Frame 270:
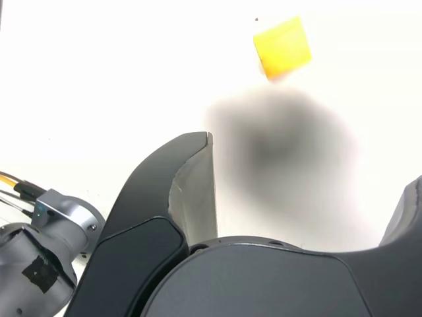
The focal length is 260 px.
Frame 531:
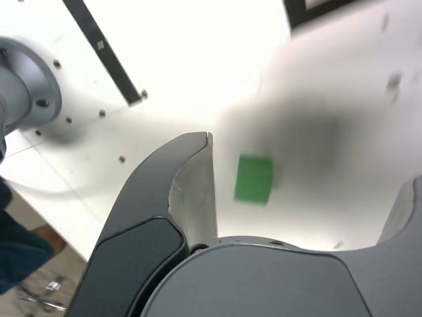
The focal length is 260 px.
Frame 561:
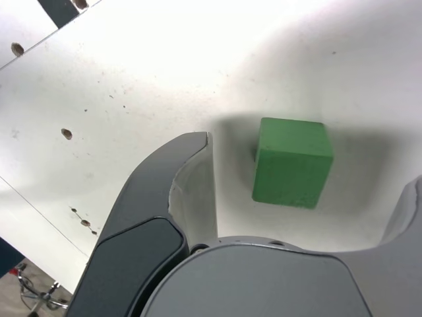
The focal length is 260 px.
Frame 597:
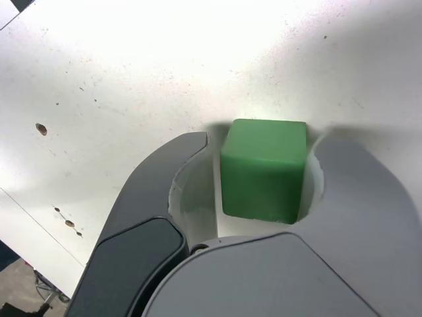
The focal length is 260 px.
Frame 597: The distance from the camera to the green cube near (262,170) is 0.113 metres.
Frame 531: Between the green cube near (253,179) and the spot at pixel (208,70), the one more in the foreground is the spot at pixel (208,70).
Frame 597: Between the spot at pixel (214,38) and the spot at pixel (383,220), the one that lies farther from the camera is the spot at pixel (214,38).
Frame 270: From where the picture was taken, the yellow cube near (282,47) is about 0.235 metres away.
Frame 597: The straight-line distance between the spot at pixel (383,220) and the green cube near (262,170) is 0.054 metres.
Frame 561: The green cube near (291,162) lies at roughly 0.132 metres from the camera.
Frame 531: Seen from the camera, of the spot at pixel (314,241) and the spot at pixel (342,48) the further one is the spot at pixel (314,241).
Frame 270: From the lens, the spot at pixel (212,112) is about 0.294 metres away.
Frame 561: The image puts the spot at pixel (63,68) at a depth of 0.178 metres.
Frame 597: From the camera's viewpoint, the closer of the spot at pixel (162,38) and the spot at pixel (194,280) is the spot at pixel (194,280).
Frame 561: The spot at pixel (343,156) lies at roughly 0.176 metres from the camera.
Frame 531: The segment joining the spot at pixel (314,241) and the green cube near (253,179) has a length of 0.144 metres.
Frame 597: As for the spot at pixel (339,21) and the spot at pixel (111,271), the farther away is the spot at pixel (339,21).
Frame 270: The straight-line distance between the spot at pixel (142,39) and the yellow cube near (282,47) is 0.147 metres.
